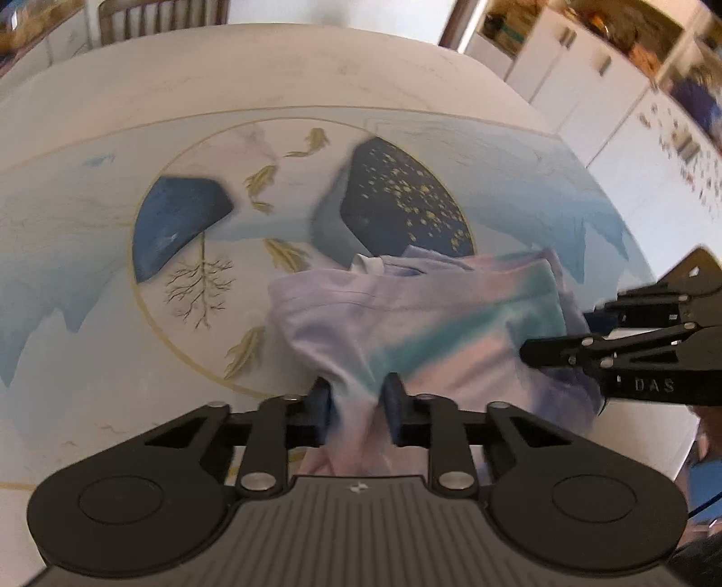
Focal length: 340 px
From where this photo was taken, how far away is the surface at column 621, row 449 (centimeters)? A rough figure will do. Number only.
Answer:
20
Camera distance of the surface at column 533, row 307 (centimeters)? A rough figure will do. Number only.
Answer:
18
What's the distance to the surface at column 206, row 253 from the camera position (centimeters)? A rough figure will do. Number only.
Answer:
19
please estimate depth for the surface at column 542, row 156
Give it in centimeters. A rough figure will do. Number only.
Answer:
37
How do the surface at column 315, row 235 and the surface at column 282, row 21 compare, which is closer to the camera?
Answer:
surface at column 315, row 235
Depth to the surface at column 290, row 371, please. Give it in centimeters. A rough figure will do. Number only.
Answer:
17
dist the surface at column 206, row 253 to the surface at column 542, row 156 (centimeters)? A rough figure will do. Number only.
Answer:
41
